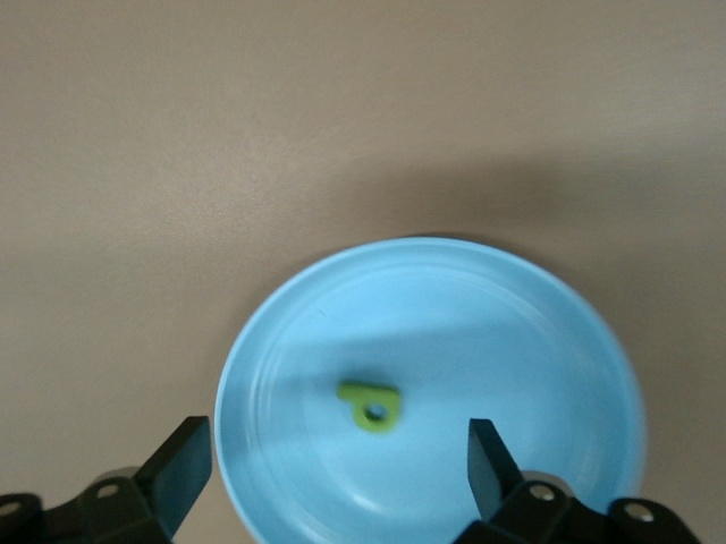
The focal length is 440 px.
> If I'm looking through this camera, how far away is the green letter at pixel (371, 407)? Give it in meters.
0.222 meters
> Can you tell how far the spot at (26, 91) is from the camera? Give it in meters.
0.212 meters
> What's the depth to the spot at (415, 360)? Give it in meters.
0.220 meters
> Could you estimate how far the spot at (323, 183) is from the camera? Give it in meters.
0.211 meters
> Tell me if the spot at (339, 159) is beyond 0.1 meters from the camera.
Yes
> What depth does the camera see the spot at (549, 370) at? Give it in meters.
0.213 meters
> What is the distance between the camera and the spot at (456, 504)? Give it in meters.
0.233 meters
